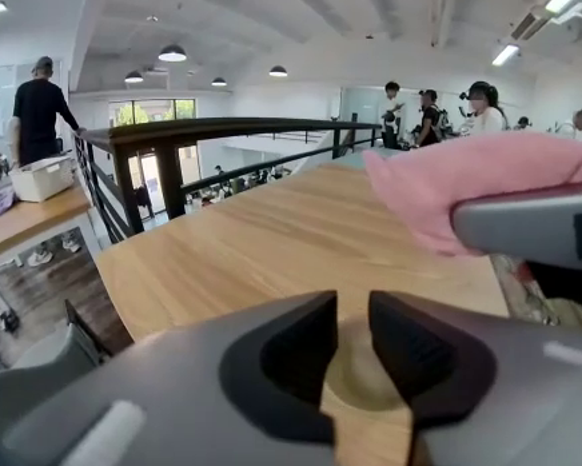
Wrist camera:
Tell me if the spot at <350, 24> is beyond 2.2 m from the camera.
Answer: Yes.
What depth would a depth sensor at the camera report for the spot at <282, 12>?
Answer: 3.19 m.
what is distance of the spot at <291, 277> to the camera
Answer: Roughly 0.38 m from the viewpoint.
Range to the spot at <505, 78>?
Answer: Maybe 2.14 m.
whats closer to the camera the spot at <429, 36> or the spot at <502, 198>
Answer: The closer one is the spot at <502, 198>.
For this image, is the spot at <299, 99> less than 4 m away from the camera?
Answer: No.
